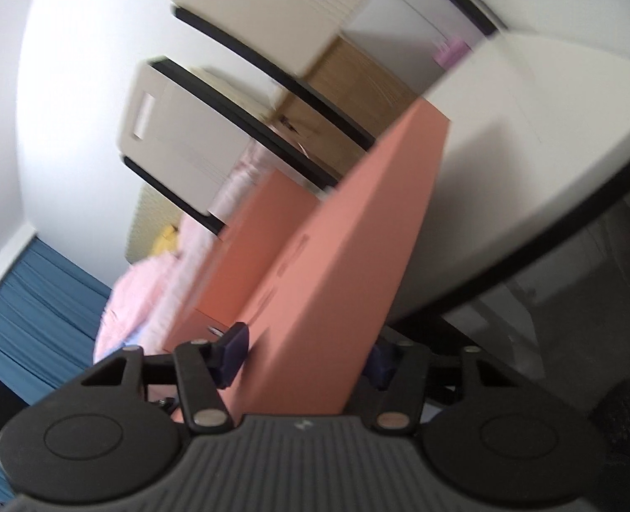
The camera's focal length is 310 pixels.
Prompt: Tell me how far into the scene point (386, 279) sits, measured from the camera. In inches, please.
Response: 5.0 in.

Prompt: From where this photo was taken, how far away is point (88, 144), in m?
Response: Estimated at 1.562 m.

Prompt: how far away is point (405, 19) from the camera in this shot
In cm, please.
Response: Depth: 95.0 cm.

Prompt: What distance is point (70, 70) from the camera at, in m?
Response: Roughly 1.183 m.

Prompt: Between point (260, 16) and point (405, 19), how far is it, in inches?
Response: I get 36.3 in.

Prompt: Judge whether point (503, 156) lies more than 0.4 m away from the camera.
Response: no

